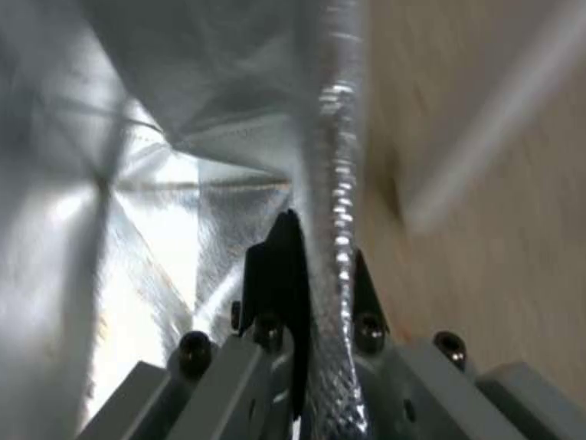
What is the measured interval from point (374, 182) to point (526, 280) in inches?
6.93

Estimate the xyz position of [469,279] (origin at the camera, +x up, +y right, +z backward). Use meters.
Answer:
(-0.046, 0.181, -0.395)

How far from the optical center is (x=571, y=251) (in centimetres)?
42.6

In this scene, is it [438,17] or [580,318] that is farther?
[438,17]

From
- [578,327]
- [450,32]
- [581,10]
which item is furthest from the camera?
[450,32]

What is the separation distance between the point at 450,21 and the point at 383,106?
0.519 feet

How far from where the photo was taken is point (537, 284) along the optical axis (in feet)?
1.335

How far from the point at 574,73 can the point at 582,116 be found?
1.98 inches

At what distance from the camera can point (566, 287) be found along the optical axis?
41.1 centimetres

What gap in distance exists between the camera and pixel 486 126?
0.931 ft

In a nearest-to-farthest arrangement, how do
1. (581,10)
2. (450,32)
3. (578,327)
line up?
1. (581,10)
2. (578,327)
3. (450,32)

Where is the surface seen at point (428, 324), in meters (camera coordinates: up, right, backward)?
(-0.077, 0.131, -0.373)

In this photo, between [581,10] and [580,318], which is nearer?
[581,10]

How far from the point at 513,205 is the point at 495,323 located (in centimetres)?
11.0

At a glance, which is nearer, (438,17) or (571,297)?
(571,297)

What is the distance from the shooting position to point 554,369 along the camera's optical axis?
38.1cm

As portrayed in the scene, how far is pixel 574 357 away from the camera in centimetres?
38.9

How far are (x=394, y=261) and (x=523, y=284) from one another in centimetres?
14.0

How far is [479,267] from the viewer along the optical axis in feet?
1.317

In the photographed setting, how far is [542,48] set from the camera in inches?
9.29

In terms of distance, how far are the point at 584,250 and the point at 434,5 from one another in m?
0.287

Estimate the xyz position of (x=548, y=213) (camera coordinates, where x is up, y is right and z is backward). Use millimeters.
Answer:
(5, 286, -435)

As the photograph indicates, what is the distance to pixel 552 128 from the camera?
18.63 inches
